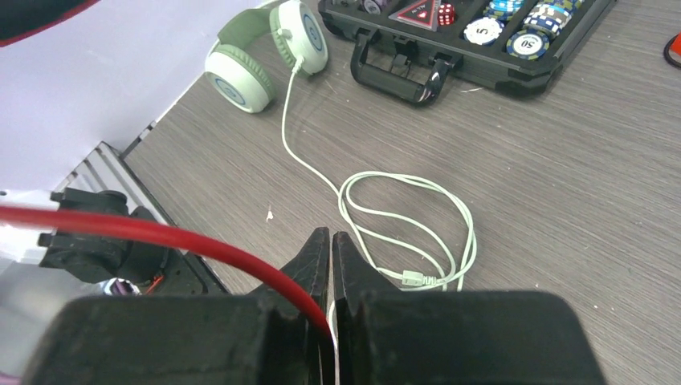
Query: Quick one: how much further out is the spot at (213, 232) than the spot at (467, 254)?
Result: About 12.4 cm.
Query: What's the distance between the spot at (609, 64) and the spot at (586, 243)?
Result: About 20.8 cm.
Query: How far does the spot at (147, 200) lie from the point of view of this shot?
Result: About 53.4 cm.
